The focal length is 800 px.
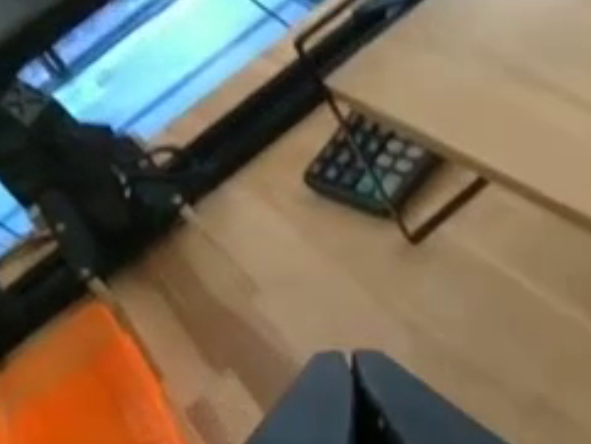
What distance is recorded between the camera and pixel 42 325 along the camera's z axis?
0.741 m

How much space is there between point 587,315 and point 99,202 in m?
0.444

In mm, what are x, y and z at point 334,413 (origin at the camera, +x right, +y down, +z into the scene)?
(4, 20, 83)

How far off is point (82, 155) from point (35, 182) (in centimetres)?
4.7

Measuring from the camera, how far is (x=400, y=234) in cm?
59.5

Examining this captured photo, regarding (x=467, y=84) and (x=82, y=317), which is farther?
(x=82, y=317)

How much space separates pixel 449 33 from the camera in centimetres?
47.0

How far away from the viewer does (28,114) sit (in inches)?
26.24

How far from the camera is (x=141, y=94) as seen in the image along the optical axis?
3.163 m

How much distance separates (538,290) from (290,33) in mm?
514

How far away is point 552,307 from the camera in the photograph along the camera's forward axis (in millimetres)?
482

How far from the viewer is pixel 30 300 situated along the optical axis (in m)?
0.737

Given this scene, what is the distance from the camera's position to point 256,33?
10.144 feet

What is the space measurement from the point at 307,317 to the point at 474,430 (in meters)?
0.501

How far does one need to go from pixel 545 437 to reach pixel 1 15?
2.984 ft

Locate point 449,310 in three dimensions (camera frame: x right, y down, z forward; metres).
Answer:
(0.100, 0.058, 0.519)

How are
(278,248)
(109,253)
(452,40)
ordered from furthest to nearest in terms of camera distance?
(109,253)
(278,248)
(452,40)

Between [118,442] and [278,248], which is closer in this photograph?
[118,442]

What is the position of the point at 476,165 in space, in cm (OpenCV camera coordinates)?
(8.6, -2.6, 38.2)

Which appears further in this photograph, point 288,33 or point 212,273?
point 288,33

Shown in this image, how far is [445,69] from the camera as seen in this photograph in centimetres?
44.5

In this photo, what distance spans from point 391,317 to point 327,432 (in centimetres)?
46.8

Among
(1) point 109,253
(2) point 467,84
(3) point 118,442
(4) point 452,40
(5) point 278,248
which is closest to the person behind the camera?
(2) point 467,84
